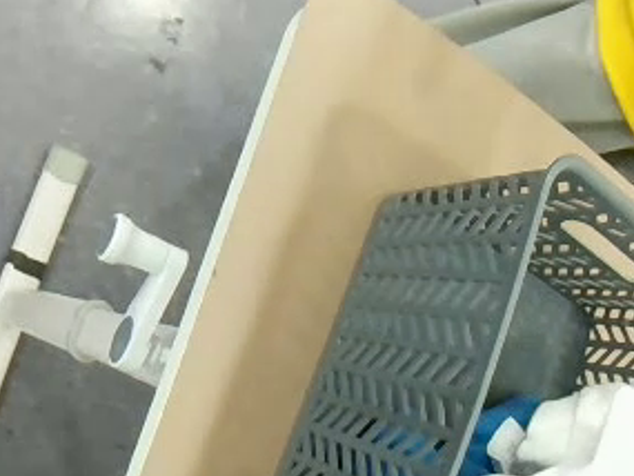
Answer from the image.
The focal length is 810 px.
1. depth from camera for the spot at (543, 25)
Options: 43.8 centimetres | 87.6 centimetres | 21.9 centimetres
87.6 centimetres
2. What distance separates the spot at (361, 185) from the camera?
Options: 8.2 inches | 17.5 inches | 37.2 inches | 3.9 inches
17.5 inches
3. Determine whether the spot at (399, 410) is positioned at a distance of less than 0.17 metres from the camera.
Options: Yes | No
No
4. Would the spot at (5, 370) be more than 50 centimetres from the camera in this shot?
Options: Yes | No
Yes
